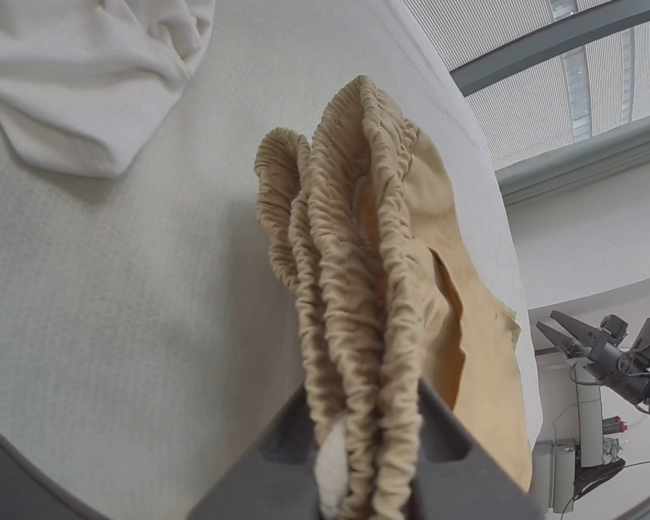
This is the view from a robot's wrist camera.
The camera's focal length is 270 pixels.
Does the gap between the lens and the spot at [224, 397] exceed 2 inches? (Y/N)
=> Y
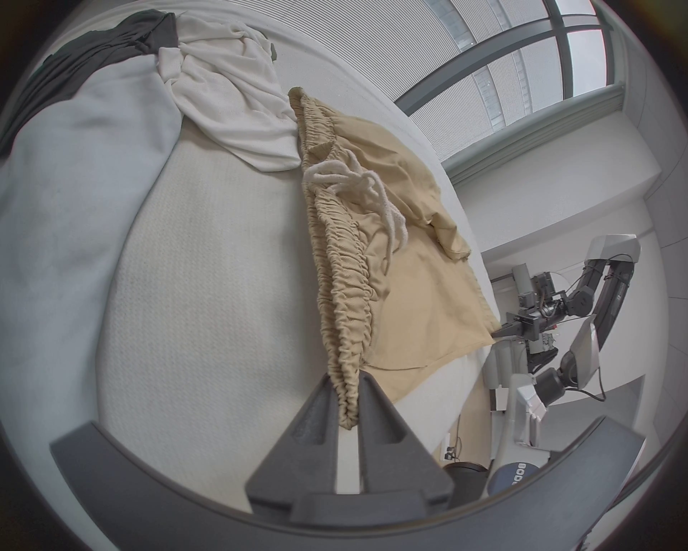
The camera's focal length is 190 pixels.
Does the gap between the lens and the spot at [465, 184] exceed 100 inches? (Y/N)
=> N
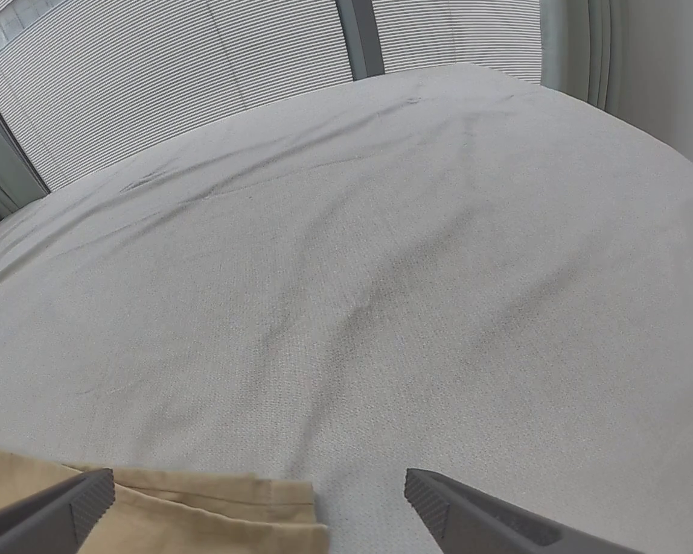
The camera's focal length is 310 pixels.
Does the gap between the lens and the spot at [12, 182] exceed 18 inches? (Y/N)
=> Y
